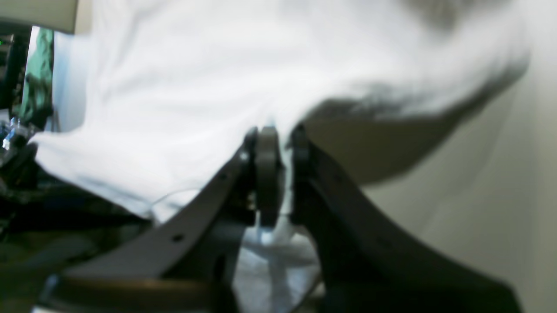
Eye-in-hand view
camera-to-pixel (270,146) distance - 9 centimetres
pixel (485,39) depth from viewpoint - 12 centimetres
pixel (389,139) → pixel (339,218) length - 11 centimetres
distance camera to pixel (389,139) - 16 centimetres
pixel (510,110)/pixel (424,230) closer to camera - pixel (510,110)
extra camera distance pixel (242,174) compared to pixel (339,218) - 2 centimetres
